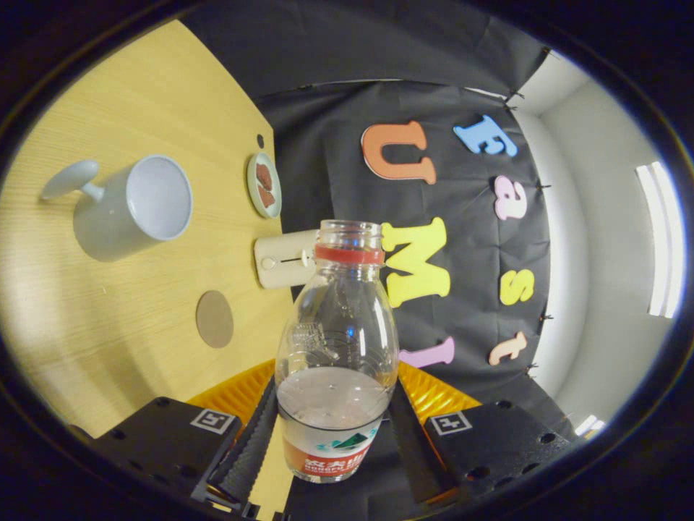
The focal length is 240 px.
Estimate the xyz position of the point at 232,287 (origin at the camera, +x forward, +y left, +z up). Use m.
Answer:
(0.397, 0.210, -0.056)

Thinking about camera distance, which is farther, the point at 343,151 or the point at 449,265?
the point at 449,265

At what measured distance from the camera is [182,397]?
182mm

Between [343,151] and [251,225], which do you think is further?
[343,151]

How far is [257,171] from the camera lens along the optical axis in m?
0.574

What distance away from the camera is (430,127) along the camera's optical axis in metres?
0.853

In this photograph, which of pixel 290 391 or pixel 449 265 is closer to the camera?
pixel 290 391

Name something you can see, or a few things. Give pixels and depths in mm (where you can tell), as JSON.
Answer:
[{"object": "small plate", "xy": [264, 185], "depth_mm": 613}, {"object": "wooden table", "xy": [104, 325]}, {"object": "bottle", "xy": [337, 347], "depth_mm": 92}, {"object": "cup", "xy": [134, 206]}, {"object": "coaster", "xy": [215, 318], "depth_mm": 313}]

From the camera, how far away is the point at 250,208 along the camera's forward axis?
55.8 centimetres

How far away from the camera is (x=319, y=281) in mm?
104

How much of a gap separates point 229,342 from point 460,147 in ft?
3.840

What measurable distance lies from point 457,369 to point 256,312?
3.427 ft

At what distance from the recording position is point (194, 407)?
0.060 meters

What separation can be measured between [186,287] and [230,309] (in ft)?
0.382

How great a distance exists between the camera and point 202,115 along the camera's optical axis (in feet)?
1.026

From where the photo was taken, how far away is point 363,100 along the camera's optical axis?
2.594ft

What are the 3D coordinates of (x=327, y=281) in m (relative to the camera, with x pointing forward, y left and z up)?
(0.102, 0.008, -0.011)

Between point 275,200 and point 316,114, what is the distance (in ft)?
1.635
